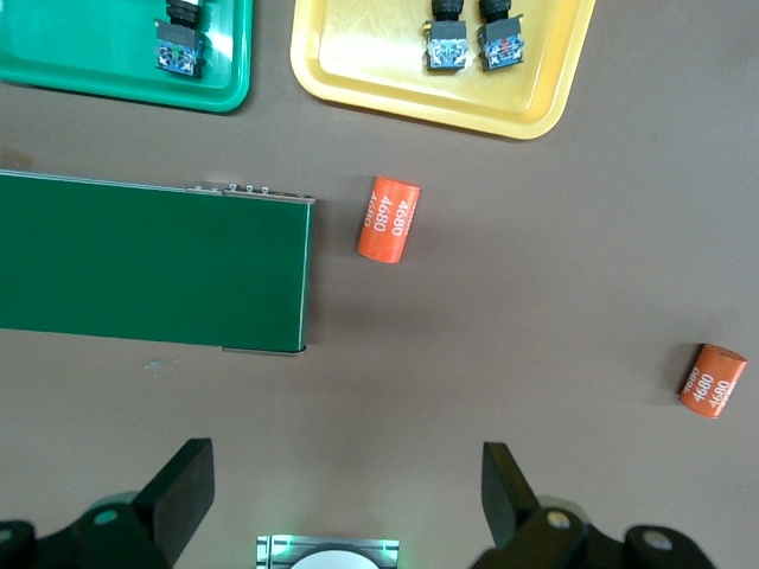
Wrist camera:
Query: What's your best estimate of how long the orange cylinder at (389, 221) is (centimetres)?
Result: 8.1
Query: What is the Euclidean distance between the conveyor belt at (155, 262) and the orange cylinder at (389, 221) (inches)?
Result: 8.9
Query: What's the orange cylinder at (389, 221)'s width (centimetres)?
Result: 4.6
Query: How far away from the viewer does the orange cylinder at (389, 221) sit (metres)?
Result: 0.459
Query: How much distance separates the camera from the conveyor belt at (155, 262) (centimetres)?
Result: 42.7
